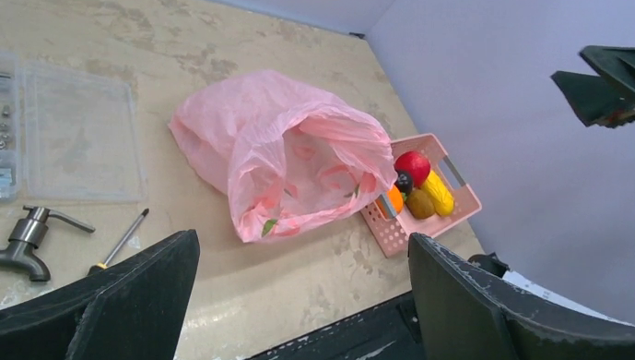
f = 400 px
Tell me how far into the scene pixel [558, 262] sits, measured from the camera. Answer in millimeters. About 844 mm
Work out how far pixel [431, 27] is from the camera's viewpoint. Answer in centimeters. About 103.2 cm
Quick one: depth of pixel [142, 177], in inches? About 21.8 in
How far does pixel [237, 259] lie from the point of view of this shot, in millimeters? About 573 mm
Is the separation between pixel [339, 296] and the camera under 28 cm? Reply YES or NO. NO
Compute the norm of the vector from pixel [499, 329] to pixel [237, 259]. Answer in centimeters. About 52.7 cm
